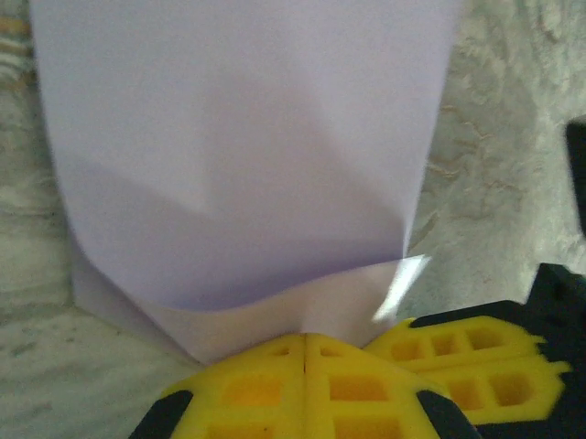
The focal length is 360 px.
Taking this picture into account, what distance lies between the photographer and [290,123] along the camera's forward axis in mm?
80

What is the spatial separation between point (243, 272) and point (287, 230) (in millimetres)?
15

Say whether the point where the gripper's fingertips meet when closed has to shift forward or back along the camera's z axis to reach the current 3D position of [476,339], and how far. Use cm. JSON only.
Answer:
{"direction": "forward", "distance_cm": 2.0}

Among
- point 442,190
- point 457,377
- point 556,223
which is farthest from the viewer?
point 556,223

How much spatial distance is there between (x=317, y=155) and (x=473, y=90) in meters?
0.081

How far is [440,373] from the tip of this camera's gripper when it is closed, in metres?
0.041

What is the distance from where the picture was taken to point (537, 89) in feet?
0.573

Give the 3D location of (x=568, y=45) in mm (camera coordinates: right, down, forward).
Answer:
(142, -92, 187)

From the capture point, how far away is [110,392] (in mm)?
67

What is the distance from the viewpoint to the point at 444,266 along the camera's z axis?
0.154 m

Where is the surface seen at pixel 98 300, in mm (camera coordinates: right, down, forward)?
(-34, 14, 62)

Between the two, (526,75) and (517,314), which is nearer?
(517,314)

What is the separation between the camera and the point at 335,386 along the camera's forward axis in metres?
0.072

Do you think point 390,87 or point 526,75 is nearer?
point 390,87

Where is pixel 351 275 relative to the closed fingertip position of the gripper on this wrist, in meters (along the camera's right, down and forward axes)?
(0.015, -0.018, 0.015)

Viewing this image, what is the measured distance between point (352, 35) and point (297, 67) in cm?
1.9

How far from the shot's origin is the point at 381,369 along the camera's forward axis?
0.071 metres

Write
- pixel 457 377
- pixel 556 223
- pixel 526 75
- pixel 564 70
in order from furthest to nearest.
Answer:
pixel 556 223 → pixel 564 70 → pixel 526 75 → pixel 457 377

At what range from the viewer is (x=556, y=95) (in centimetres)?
19.5

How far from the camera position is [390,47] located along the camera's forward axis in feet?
0.313

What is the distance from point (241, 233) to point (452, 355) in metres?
0.074

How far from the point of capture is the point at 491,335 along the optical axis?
110mm

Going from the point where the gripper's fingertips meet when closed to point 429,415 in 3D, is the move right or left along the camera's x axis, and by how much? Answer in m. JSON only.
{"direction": "right", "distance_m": 0.020}

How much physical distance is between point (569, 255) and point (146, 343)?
1.294 ft

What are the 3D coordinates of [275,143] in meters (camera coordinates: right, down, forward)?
(-0.005, -0.017, 0.078)

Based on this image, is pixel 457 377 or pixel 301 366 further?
pixel 457 377

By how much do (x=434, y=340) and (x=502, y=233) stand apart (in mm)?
108
